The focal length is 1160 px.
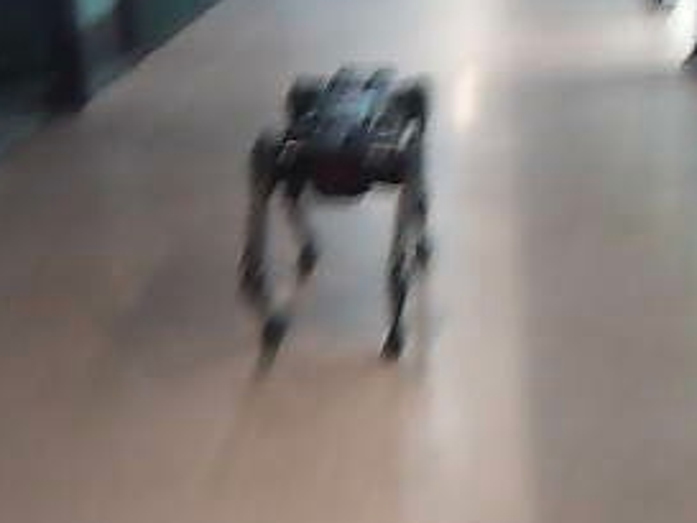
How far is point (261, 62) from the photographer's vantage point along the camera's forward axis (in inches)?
163.80

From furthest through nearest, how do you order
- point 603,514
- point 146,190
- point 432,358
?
point 146,190
point 432,358
point 603,514

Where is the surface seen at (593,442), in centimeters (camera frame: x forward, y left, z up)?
(180.7, -38.9, -28.7)

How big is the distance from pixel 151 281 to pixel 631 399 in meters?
1.074

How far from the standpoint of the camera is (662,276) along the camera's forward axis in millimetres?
2401

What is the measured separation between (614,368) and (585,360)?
57 millimetres

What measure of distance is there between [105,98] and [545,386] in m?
2.403

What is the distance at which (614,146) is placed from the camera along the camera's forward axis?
10.531 feet

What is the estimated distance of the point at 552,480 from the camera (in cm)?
171.1

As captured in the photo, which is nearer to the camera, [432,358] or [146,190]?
[432,358]

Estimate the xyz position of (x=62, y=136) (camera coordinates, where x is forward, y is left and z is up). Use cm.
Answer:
(356.7, 85.0, 36.9)

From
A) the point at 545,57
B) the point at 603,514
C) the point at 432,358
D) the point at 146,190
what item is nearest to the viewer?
the point at 603,514

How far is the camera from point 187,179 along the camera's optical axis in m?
3.102

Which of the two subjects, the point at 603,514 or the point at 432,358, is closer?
the point at 603,514

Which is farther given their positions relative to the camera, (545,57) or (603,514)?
(545,57)

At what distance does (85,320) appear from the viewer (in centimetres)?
232.7

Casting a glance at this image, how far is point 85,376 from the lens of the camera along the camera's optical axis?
82.45 inches

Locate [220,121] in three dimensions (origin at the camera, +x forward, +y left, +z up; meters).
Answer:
(3.589, 0.384, 0.422)

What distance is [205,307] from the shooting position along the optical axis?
92.54 inches

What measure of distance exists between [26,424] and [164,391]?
23.4 centimetres

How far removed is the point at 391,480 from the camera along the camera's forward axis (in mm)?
1726

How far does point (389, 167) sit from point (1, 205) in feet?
4.350

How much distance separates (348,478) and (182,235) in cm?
113.0
